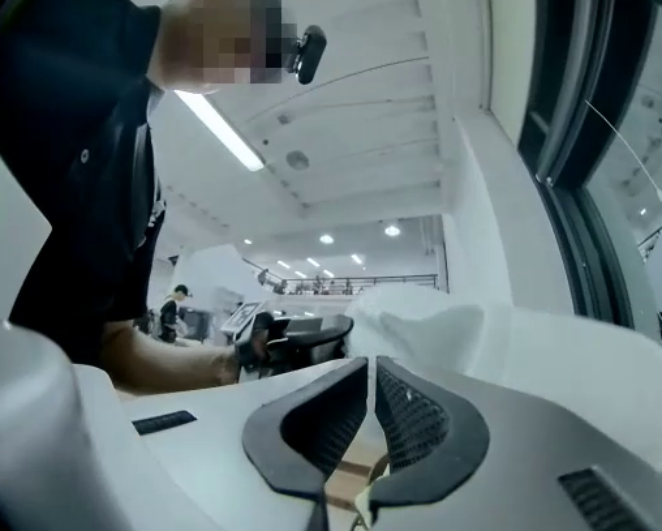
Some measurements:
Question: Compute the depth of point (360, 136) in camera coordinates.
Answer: Roughly 158.5 centimeters from the viewpoint.

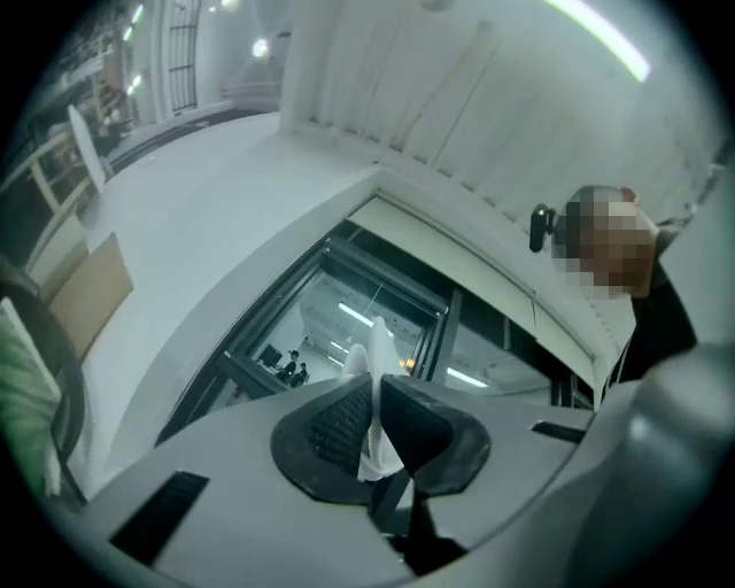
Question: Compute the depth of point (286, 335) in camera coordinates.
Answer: Roughly 84.0 centimeters from the viewpoint.

